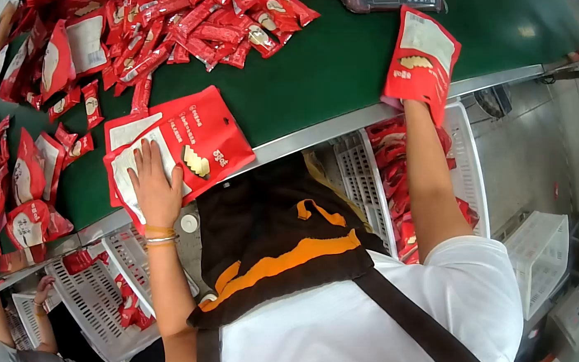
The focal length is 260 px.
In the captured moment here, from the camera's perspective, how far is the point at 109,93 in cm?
48.5

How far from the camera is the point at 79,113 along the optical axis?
0.483 meters

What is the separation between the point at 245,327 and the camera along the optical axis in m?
0.228

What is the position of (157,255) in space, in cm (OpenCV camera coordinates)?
(-22.5, 12.4, 37.7)

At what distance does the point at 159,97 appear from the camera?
498mm

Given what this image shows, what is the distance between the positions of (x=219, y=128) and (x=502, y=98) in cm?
103.0

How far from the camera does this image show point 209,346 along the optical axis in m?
0.217

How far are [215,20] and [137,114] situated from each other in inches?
10.32

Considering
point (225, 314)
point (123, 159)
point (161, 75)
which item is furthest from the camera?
point (161, 75)

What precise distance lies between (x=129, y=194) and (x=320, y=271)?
0.417 metres

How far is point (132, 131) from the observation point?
48.7 cm

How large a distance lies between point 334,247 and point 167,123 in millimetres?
382

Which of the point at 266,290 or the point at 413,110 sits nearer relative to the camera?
the point at 266,290

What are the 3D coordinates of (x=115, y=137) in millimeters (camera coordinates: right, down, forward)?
(-398, -109, 482)

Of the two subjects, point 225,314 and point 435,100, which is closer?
point 225,314

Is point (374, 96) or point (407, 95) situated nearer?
point (407, 95)

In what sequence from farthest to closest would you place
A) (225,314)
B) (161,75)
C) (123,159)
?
(161,75) > (123,159) > (225,314)

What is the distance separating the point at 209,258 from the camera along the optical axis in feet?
1.798

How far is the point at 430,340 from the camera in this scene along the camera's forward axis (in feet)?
0.483

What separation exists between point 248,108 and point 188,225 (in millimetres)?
588

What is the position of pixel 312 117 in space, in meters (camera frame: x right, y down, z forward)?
(0.047, -0.129, 0.506)

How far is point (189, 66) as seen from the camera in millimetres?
490

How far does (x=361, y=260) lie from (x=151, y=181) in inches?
14.49
